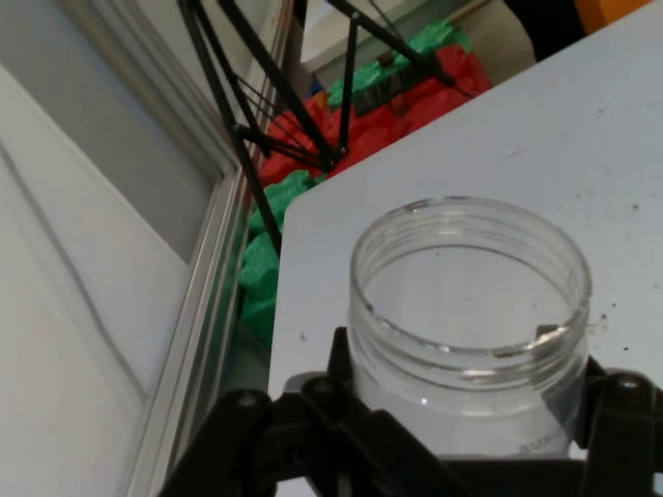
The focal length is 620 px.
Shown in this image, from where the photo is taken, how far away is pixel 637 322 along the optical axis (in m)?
0.420

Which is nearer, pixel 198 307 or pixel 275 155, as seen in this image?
pixel 198 307

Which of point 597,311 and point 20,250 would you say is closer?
point 597,311

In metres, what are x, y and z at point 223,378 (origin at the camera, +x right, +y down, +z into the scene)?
(-0.130, 0.156, 0.764)

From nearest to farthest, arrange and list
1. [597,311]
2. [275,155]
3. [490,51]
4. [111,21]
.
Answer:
[597,311] → [111,21] → [275,155] → [490,51]

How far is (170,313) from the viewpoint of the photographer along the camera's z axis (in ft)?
2.775

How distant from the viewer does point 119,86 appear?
0.983m

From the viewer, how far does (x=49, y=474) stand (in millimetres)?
582

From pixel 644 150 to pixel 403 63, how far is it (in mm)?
637

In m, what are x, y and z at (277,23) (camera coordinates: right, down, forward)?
(-0.156, -0.666, 1.840)

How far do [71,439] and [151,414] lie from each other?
0.284 feet

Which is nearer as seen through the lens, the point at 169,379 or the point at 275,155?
the point at 169,379

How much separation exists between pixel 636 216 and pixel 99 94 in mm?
749

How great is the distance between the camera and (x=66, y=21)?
0.924m

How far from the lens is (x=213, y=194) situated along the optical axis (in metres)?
1.074

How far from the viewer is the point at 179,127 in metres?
1.071

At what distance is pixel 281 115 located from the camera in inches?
49.79

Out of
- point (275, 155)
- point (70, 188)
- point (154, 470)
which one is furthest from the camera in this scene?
point (275, 155)

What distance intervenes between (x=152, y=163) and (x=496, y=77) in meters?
1.434

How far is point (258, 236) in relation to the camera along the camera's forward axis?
37.05 inches

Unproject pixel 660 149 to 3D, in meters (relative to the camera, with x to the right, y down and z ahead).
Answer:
(0.275, -0.085, 0.527)

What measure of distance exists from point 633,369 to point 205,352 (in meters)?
0.485

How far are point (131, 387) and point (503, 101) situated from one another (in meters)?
0.541
